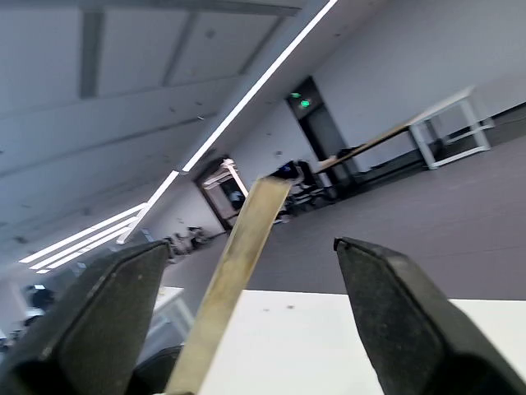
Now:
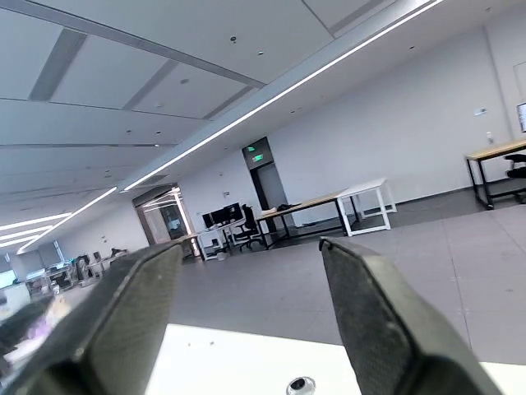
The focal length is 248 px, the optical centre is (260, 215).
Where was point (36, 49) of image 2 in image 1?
[66, 46]
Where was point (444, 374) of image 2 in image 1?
on the gripper
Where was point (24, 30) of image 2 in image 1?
[47, 28]
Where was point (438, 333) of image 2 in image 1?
on the gripper
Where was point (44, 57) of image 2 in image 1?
[75, 51]
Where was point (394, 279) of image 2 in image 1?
on the gripper
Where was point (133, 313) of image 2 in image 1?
on the gripper
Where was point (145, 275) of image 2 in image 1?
on the gripper
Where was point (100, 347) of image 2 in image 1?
on the gripper
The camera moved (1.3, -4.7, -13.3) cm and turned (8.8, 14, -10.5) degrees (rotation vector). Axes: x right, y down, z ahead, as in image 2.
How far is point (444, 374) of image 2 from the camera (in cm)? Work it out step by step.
Same point in image 1: it moves with the camera, so can't triangulate
Depth ≈ 4.9 cm
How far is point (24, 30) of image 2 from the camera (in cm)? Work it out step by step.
Same point in image 1: (47, 28)
Lens distortion: too large to triangulate
Depth ≈ 143.2 cm
